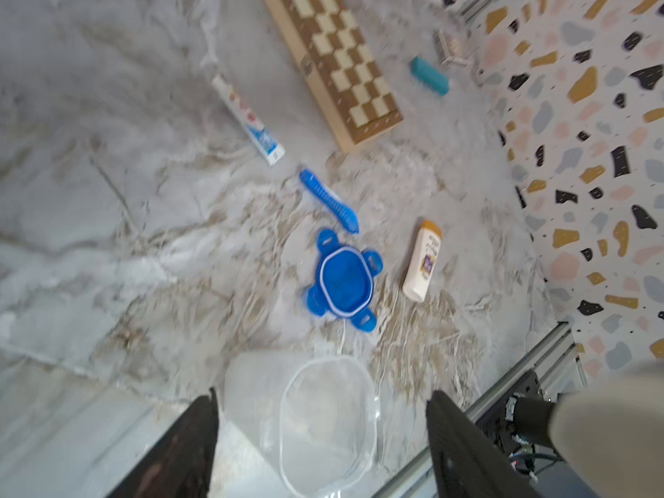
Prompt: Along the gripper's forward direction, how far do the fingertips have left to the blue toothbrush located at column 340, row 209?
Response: Estimated 31.3 cm.

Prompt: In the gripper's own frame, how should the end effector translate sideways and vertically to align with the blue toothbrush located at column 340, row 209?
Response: Move the gripper 2.1 cm right and 6.9 cm down.

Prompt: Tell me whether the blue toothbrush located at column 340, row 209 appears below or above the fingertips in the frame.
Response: In the frame, the blue toothbrush located at column 340, row 209 is above the fingertips.

